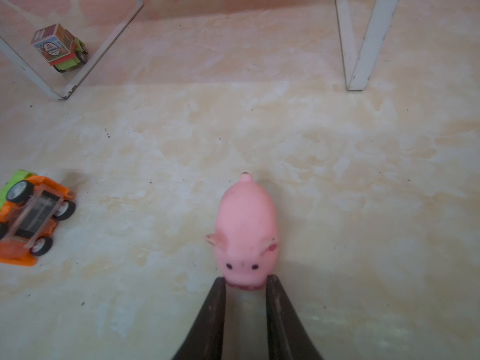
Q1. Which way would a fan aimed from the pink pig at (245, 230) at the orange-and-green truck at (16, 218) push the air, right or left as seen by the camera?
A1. left

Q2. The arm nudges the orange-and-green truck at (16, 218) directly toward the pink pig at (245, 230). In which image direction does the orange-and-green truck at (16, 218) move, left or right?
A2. right

